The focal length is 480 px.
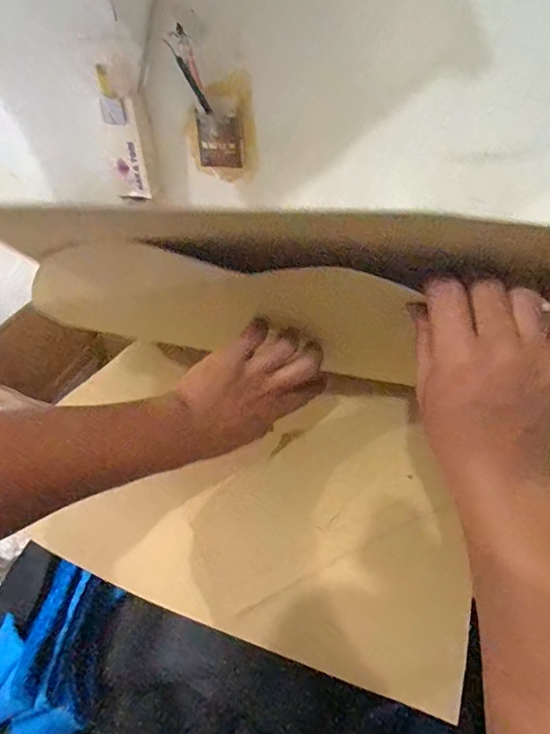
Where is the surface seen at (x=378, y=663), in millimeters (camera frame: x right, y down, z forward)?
(79, 225, 366)

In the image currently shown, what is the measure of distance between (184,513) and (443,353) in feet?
0.959

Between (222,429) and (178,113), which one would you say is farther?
(178,113)

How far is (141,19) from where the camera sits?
21.73 inches

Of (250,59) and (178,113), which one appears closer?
(250,59)

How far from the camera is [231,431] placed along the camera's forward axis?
383mm

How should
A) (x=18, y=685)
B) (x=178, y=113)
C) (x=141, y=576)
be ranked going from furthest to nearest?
(x=178, y=113) → (x=18, y=685) → (x=141, y=576)

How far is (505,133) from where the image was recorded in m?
0.620

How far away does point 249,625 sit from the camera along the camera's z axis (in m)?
0.391

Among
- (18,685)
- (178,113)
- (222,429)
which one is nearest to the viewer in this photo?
(222,429)

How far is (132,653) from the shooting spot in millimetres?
566

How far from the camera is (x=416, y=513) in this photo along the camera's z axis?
16.88 inches

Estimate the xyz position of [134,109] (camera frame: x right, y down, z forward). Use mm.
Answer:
(-176, -321, 602)

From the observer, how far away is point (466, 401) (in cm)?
27.8

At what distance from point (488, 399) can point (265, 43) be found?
49.7 centimetres

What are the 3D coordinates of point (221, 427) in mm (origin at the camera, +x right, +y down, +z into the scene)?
(-42, 48, 376)

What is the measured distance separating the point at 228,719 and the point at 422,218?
0.579 meters

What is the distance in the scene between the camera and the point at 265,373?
0.392 m

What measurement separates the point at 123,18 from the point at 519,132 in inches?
19.61

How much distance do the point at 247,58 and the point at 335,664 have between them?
0.622 m

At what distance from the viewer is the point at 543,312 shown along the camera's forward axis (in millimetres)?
278

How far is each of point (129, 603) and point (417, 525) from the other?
1.228 feet

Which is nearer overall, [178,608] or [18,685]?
[178,608]
